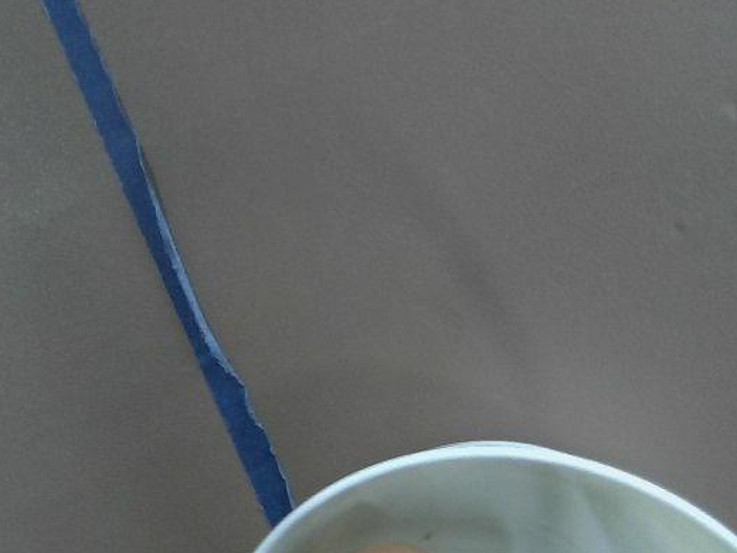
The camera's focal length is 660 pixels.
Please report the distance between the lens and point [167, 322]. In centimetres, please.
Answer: 18.5 cm.
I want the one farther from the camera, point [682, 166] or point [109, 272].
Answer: Point [109, 272].
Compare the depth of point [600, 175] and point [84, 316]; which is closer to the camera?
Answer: Point [600, 175].
